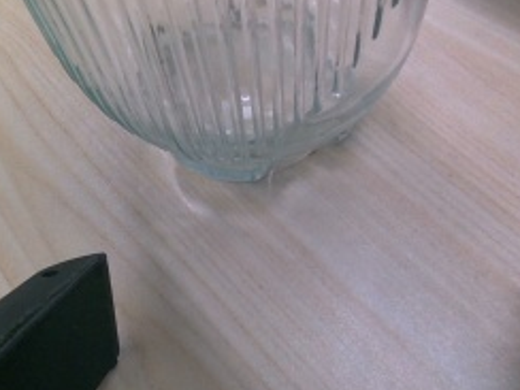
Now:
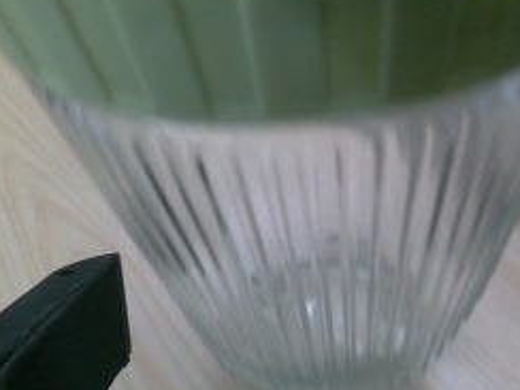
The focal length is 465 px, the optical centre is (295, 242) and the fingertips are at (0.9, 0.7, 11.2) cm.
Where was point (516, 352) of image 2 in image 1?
[464, 132]
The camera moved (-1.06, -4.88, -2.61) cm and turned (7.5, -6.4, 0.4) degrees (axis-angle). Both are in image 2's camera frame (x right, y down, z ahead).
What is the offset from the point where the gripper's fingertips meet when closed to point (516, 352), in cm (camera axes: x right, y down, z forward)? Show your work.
Match in image 1: (464, 132)
Lens distortion: small
With the camera's turn undone = (464, 132) rotated by (-7.5, 6.4, -0.4) degrees = (520, 190)
Parallax in y = 190 - 352 = -162 px
Pixels from centre = 190 - 242 = -52 px
Depth = (focal length × move down - pixels from centre × move ahead) / parallax = (465 × (-4.88) - (-52) × (-2.61)) / (-162) = (-2269.2 - 135.72) / (-162) = -2404.92 / (-162) = 14.8 cm
Right of the camera = (x - centre x) × depth / focal length = (516 - 295) × 14.8 / 465 = 7.0 cm
Down from the camera = (y - centre y) × depth / focal length = (352 - 242) × 14.8 / 465 = 3.5 cm
Offset = (right, down, depth) - fingertips = (7.0, 3.5, 14.8) - (0.9, 0.7, 11.2) = (6.1, 2.8, 3.6) cm
Would closing now pinch that exact spot? no
